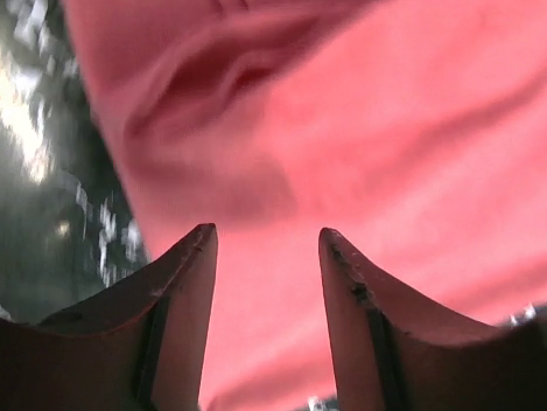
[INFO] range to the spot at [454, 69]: 173 millimeters
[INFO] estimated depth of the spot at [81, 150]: 160 millimeters
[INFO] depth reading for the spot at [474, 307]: 261 millimeters
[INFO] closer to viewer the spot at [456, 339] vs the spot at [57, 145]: The spot at [456, 339]
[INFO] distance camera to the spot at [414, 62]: 165 millimeters
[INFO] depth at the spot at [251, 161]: 168 millimeters
